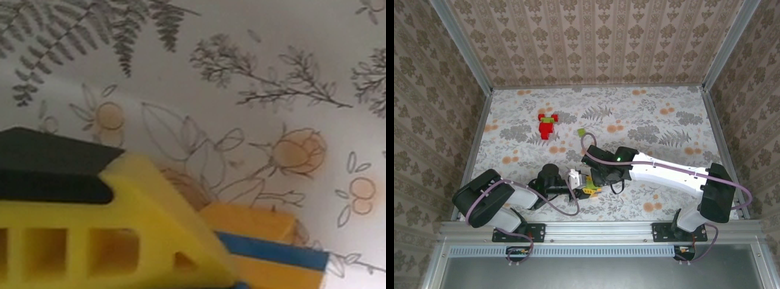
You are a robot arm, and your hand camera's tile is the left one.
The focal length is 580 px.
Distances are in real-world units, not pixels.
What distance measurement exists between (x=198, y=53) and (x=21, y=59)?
0.070 m

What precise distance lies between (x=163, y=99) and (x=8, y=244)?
0.375 feet

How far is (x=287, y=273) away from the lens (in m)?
0.144

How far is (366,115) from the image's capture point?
0.197 metres

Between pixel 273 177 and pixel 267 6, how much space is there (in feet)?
0.198

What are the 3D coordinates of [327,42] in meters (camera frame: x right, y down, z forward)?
(0.047, -0.036, 0.199)

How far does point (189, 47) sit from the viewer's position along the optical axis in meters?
0.215

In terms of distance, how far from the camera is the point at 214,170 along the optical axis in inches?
8.48

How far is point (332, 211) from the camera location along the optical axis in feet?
0.666

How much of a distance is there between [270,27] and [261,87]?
21 mm

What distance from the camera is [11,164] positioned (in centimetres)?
11.4

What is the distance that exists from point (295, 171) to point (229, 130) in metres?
0.028

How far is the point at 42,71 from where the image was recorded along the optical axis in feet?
0.764

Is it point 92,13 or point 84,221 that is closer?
point 84,221

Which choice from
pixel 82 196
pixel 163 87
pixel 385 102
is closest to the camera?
pixel 82 196

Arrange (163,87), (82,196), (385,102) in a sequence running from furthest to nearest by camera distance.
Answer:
(163,87), (385,102), (82,196)

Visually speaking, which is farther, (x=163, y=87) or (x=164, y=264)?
(x=163, y=87)

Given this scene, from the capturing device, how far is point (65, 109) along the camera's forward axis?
23.1 centimetres

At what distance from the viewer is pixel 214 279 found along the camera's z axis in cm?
12.7

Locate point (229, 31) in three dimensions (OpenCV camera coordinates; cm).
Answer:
(1.3, -4.0, 21.0)

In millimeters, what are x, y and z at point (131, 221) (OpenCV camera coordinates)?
(-12, 16, 119)

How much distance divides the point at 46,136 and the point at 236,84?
0.277ft

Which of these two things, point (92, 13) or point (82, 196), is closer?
point (82, 196)
